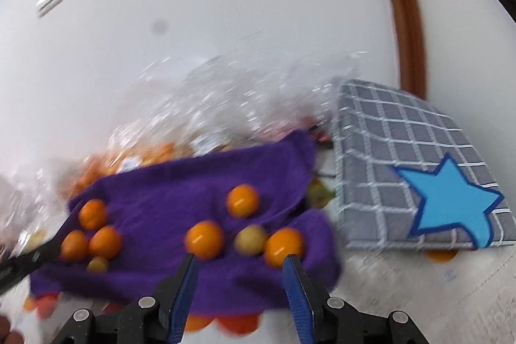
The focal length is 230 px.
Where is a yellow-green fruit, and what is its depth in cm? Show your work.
Pixel: (250, 240)
Opposite edges: (245, 255), (255, 224)
Size in the image = sqrt((255 - 245)**2 + (255 - 224)**2) = 33 px
Physical size ~ 2.8 cm
Distance from the camera = focal length * physical size / size in the image = 230 * 2.8 / 33 = 19.5 cm
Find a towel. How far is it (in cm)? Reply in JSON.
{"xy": [180, 179], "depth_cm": 33.1}
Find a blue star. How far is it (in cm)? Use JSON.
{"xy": [419, 179], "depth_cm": 20.0}
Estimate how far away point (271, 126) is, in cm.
34.0
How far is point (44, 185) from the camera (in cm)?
34.8
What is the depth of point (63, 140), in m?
0.457
